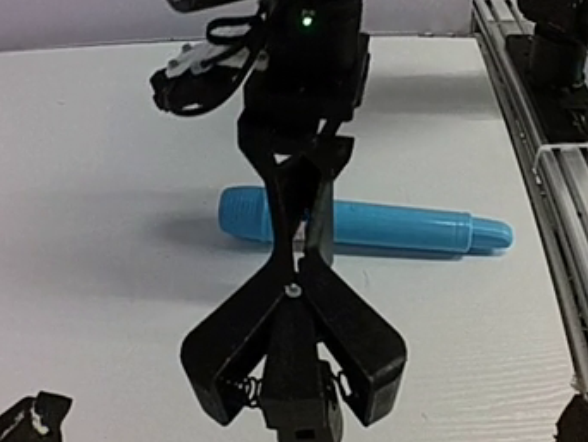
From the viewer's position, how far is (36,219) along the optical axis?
1.716 ft

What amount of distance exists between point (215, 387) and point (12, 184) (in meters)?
0.518

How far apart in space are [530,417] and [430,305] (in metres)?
0.115

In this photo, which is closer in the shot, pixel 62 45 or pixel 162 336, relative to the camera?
pixel 162 336

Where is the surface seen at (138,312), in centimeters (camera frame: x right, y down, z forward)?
(-12.0, 7.3, 44.4)

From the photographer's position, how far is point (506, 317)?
414 mm

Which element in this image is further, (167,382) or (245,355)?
(167,382)

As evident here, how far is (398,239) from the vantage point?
1.489ft

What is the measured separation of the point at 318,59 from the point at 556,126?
31.7cm

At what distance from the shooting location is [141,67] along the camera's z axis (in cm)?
69.9

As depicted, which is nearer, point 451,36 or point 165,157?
point 165,157

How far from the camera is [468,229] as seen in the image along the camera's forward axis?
445 mm

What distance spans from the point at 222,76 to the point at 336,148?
8.6cm

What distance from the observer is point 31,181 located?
56.3 cm

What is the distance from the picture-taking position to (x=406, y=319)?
16.69 inches

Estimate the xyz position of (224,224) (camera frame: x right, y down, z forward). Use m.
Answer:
(-0.056, 0.003, 0.471)

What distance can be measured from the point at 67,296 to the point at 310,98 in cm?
26.9

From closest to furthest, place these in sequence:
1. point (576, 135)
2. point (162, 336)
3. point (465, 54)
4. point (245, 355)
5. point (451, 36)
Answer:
point (245, 355) < point (162, 336) < point (576, 135) < point (465, 54) < point (451, 36)

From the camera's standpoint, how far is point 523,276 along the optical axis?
1.438 feet

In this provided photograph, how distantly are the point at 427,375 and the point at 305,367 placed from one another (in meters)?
0.285

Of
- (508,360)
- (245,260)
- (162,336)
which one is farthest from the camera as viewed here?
(245,260)

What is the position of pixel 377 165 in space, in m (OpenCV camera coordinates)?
(0.078, -0.051, 0.542)

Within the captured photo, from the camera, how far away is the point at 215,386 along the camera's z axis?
12.6 centimetres
